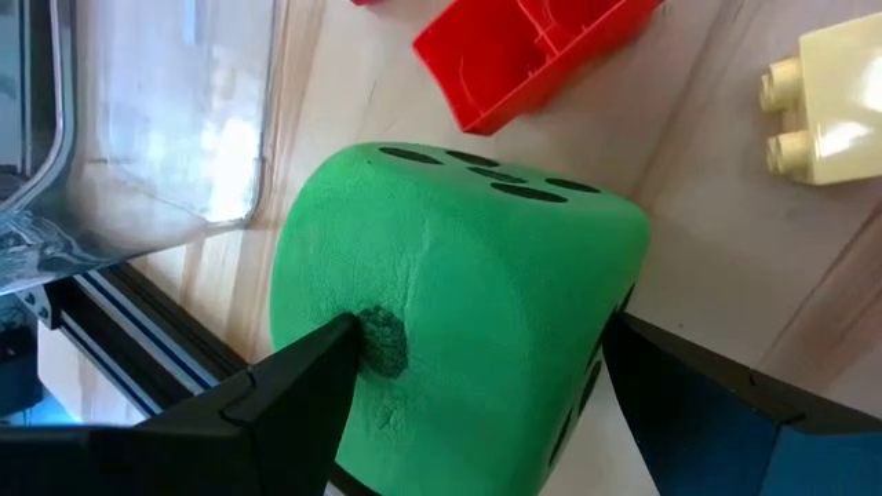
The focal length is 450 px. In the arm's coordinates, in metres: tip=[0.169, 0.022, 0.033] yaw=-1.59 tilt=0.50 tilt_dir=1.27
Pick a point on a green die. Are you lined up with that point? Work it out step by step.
Green die: at (469, 276)
Spot straight below the gripper: (486, 330)
Gap right in the picture ≈ 0.007 m, after correcting for the viewing angle (in raw pixels, the point is left of the landing spot)
Gap up in the picture ≈ 0.020 m
Picture right, in the arm's axes = (cos(yaw), sin(yaw)) = (cos(-1.59), sin(-1.59)) = (-0.019, -1.000)
Picture up, in the arm's axes = (-sin(yaw), cos(yaw)) = (1.000, -0.019)
Move = gap right × picture right + gap up × picture up = 0.007 × (-0.019, -1.000) + 0.020 × (1.000, -0.019) = (0.020, -0.007) m
Goal = tip + move = (0.169, 0.022) + (0.020, -0.007) = (0.189, 0.015) m
Length of the move = √(0.020² + (-0.007)²) = 0.021 m
Lined up (within 0.02 m)? 0.021 ≥ 0.02, so no
